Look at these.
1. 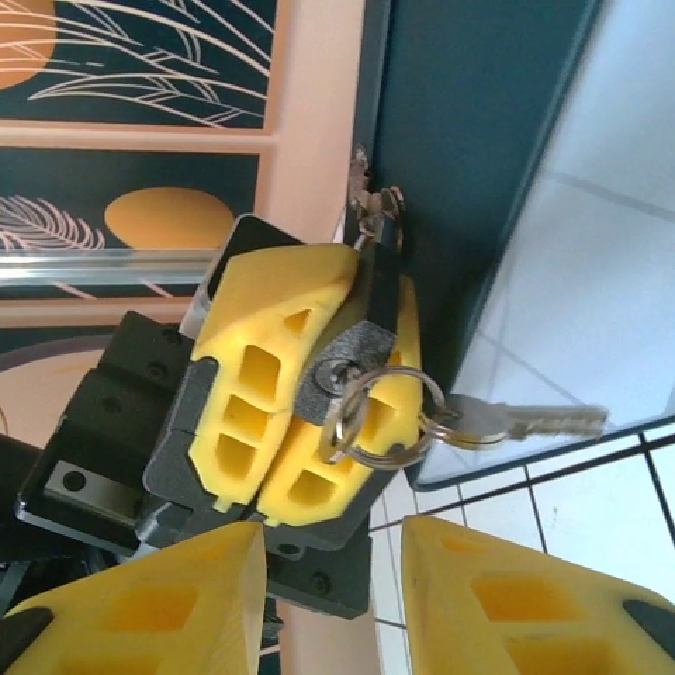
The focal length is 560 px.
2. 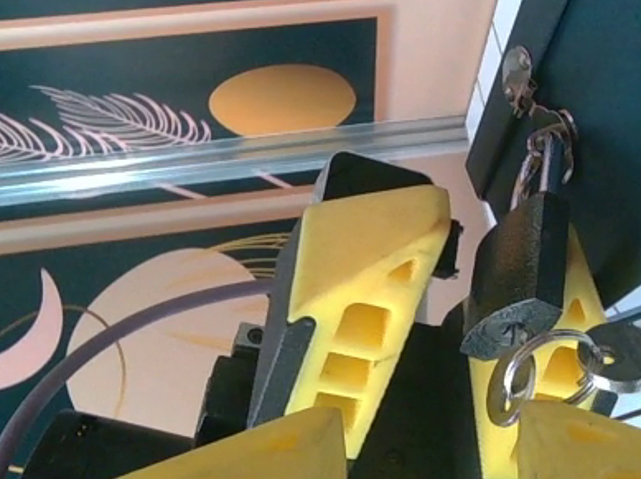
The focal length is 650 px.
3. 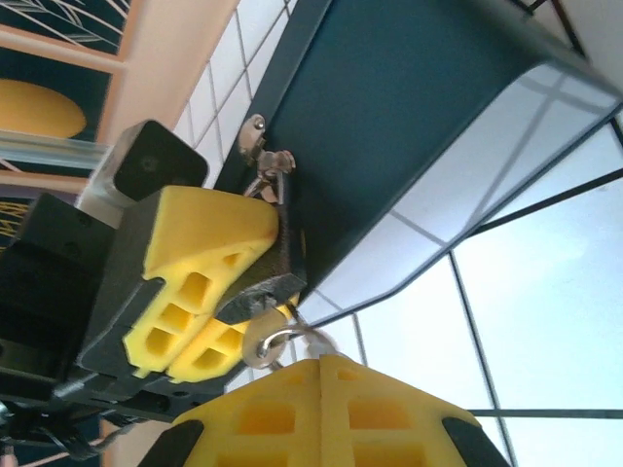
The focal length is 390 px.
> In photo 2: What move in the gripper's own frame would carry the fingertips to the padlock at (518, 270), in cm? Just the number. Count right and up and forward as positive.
(1.8, 0.1, 4.3)
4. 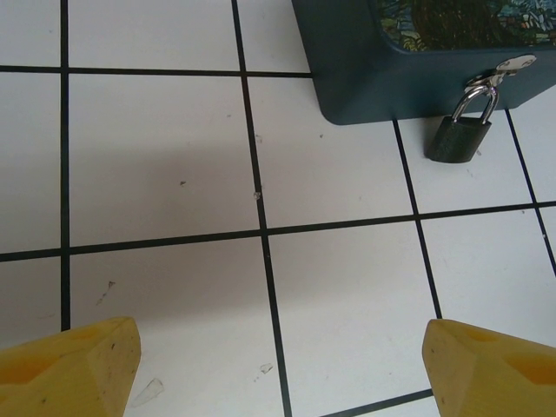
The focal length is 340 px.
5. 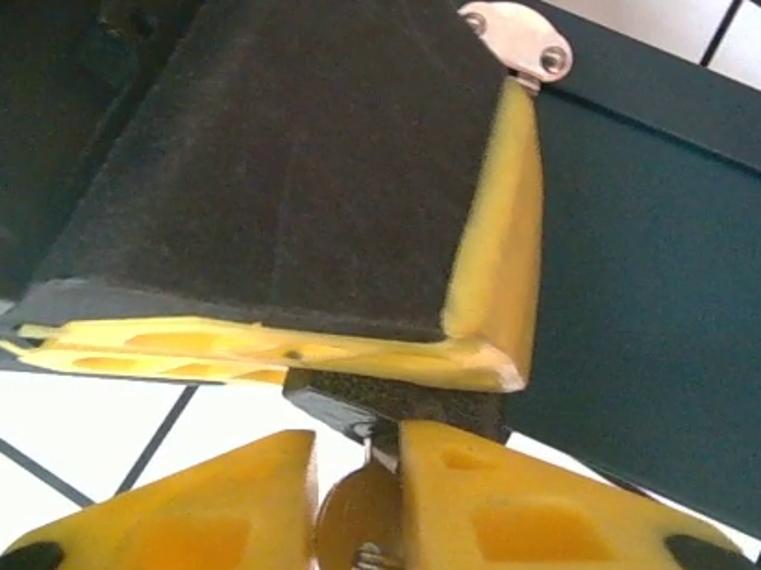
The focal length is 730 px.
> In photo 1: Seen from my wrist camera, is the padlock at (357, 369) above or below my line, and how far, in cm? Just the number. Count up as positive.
1.9
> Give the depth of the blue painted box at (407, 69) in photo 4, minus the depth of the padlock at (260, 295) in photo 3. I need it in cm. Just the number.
5.5
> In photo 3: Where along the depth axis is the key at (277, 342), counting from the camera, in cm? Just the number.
10.3
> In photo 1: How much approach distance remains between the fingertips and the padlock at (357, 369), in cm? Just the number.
2.8
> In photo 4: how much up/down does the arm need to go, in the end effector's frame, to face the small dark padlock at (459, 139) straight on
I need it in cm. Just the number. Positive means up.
1.7
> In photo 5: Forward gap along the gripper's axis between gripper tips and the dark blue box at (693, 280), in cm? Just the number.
4.4
